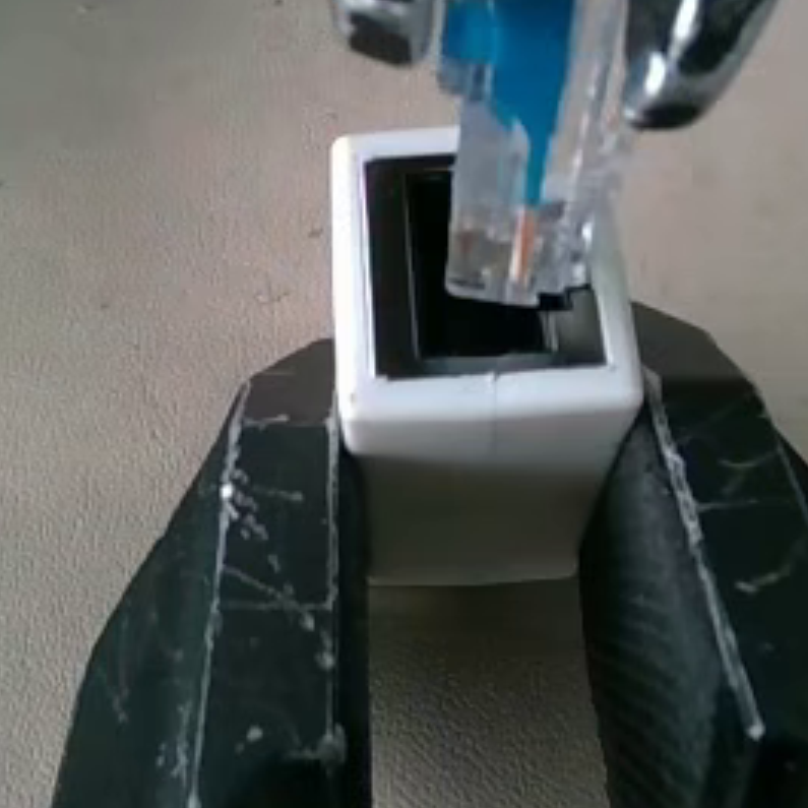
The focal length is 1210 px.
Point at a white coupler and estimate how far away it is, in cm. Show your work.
Location: (486, 495)
Opposite edges: (336, 357), (637, 351)
Span in pixels = √((637 - 336)² + (357 - 351)²) = 301 px
True span ≈ 1.9 cm
Distance from the camera = focal length · true span / span in pixels = 1210 · 1.9 / 301 = 7.6 cm
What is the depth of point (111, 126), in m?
0.120
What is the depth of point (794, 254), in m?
0.109
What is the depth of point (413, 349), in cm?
7.6
